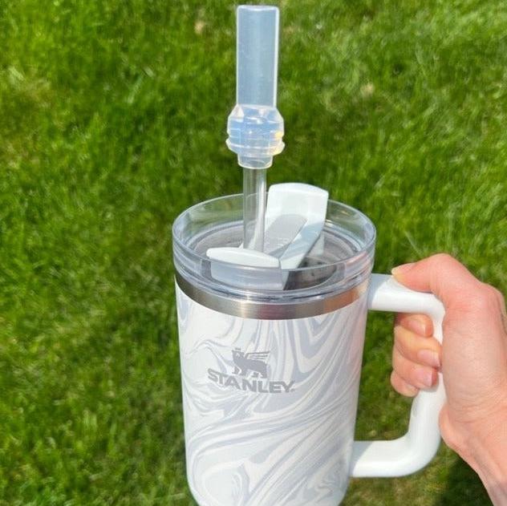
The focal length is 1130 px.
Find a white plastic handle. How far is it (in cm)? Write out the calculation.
Position in the image: (422, 404)
Endpoints: (399, 475), (409, 290)
Apparent size = √((409 − 399)² + (475 − 290)²) = 185 px
Physical size ≈ 10.1 cm
Depth = focal length × physical size / apparent size = 1130 × 10.1 / 185 = 61.7 cm
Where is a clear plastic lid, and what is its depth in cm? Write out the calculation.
Position in the image: (302, 282)
Endpoints: (174, 247), (371, 260)
Apparent size = √((371 − 174)² + (260 − 247)²) = 197 px
Physical size ≈ 10.1 cm
Depth = focal length × physical size / apparent size = 1130 × 10.1 / 197 = 57.9 cm
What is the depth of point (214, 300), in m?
0.534
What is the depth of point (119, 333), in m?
0.795
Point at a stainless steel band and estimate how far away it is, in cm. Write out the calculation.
Position in the image: (269, 308)
Endpoints: (179, 287), (357, 298)
Apparent size = √((357 − 179)² + (298 − 287)²) = 178 px
Physical size ≈ 8.4 cm
Depth = focal length × physical size / apparent size = 1130 × 8.4 / 178 = 53.3 cm
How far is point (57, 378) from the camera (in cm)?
78.4
